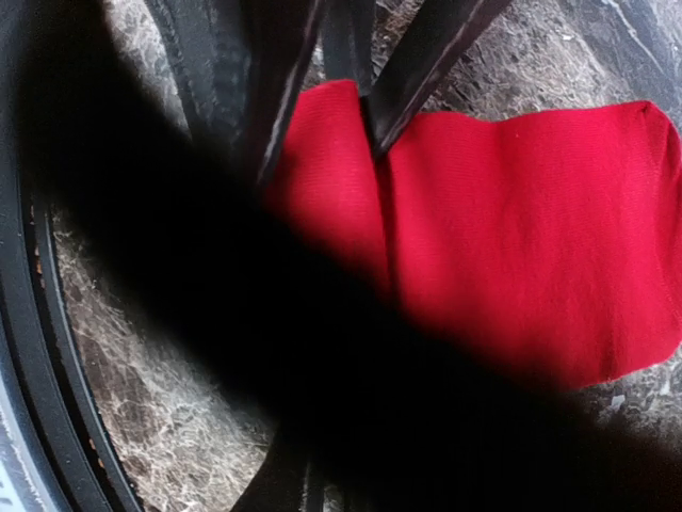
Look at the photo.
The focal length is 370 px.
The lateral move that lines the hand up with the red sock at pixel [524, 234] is 5.1 cm to the right.
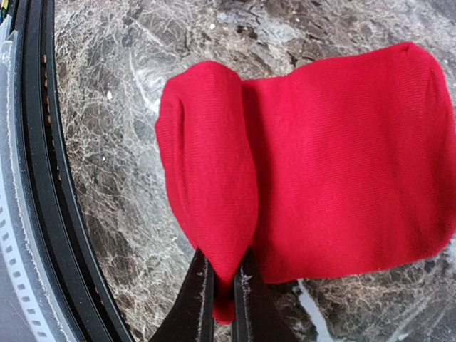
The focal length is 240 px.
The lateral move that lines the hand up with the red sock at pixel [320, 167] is 3.3 cm to the right.
